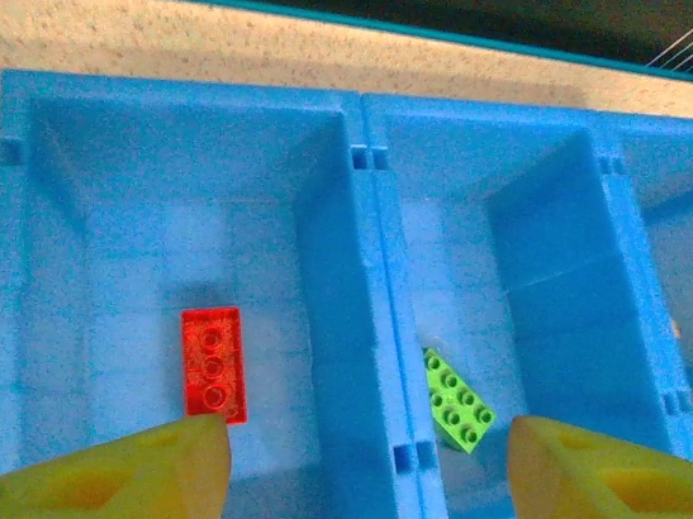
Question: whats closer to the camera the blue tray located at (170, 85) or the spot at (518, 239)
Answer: The blue tray located at (170, 85).

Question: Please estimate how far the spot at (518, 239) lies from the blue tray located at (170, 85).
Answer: 24.8 cm.

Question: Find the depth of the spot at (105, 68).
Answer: 32.6 cm.

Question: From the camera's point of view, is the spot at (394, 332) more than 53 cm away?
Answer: No.

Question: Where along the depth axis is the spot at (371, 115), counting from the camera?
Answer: 24.3 cm.

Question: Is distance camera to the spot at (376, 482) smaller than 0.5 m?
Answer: Yes.

